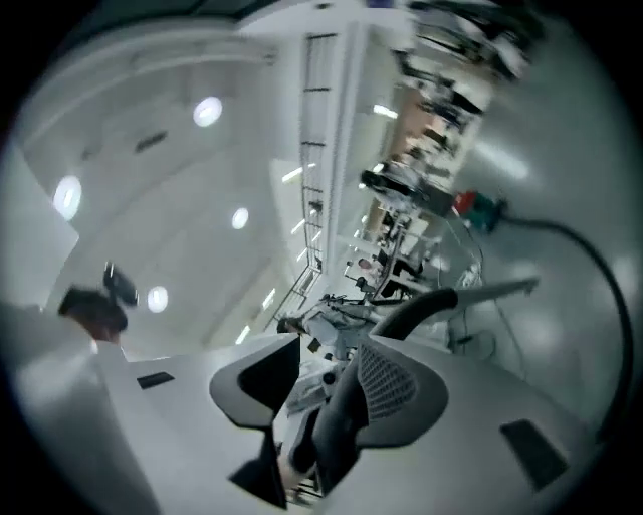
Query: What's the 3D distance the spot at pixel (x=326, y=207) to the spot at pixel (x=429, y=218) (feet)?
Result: approximately 10 feet
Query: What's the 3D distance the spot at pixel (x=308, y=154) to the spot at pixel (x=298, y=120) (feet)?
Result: approximately 3 feet
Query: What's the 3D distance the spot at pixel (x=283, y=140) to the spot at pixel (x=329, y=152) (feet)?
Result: approximately 6 feet
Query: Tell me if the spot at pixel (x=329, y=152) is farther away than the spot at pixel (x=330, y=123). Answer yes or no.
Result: yes
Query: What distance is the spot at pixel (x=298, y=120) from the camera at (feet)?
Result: approximately 10 feet
